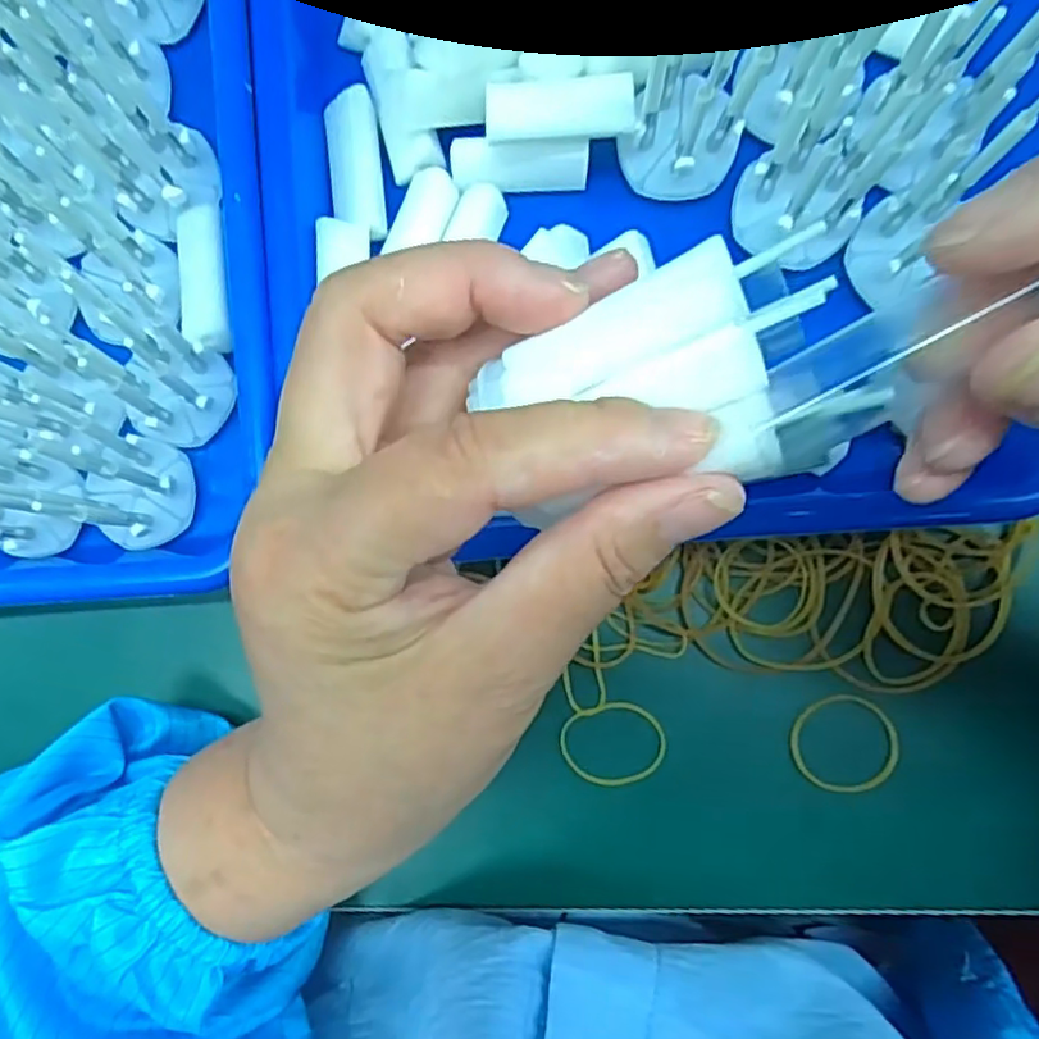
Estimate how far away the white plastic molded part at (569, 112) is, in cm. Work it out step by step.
Endpoints: (485, 116), (634, 103)
Actual size: about 4.7 cm
Size in the image = sqrt((634 - 485)^2 + (116 - 103)^2) = 150 px
Focal length: about 780 px
Distance = focal length * actual size / size in the image = 780 * 4.7 / 150 = 24.4 cm
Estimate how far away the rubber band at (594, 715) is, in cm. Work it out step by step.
Endpoints: (558, 745), (668, 745)
Actual size: about 3.8 cm
Size in the image = 668 - 558 = 110 px
Distance = focal length * actual size / size in the image = 780 * 3.8 / 110 = 26.9 cm
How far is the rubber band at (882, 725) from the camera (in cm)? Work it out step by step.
Endpoints: (788, 745), (901, 745)
Actual size: about 3.7 cm
Size in the image = 901 - 788 = 113 px
Distance = focal length * actual size / size in the image = 780 * 3.7 / 113 = 25.5 cm
